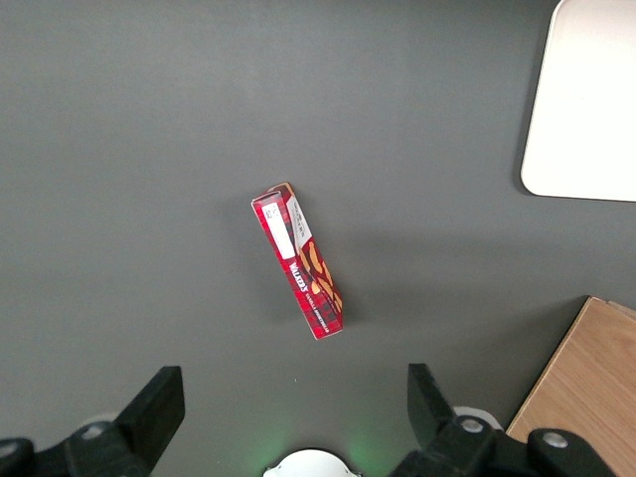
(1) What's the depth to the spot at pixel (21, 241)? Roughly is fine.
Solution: 63cm.
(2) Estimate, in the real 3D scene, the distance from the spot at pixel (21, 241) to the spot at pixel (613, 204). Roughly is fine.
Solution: 93cm.
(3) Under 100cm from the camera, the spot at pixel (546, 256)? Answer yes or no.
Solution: Yes.
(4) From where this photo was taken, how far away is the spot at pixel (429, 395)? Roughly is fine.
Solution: 12cm.
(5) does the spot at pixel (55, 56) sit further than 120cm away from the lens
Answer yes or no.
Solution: No.
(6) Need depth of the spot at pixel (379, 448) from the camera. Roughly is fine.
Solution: 71cm.
